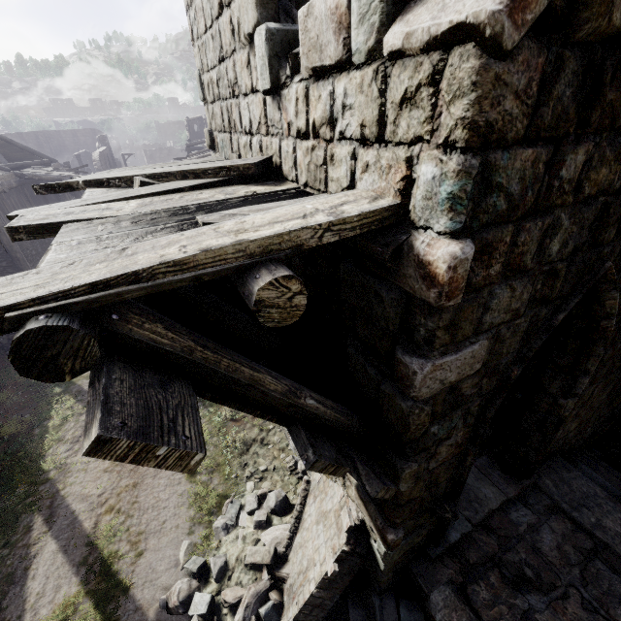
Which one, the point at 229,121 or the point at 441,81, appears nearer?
the point at 441,81

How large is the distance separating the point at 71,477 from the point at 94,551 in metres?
2.14

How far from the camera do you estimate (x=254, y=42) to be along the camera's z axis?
2902 mm

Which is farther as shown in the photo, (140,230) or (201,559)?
(201,559)

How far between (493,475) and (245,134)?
6.62m

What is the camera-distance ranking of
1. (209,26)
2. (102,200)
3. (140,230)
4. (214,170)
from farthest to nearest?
1. (209,26)
2. (214,170)
3. (102,200)
4. (140,230)

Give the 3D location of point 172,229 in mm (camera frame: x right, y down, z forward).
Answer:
(-950, -557, 2133)

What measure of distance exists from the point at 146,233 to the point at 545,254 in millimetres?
2780

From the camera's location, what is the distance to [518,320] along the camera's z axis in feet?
8.14

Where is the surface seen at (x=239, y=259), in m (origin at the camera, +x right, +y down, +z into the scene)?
(-0.37, -0.26, 1.59)

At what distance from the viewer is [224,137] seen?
16.8 ft

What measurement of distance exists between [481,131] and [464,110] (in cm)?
13

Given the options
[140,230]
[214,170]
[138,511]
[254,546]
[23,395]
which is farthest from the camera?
[23,395]

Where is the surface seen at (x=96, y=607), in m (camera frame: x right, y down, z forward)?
(-3.45, 4.80, 5.01)

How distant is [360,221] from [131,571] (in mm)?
7051

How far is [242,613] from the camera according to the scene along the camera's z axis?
4.64m

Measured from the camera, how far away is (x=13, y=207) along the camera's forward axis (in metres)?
18.2

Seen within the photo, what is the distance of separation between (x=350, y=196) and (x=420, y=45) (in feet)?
2.74

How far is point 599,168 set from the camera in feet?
6.59

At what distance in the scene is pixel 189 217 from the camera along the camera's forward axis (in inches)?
93.3

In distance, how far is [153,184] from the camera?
344cm

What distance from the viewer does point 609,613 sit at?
3863 millimetres

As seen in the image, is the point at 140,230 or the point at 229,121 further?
the point at 229,121
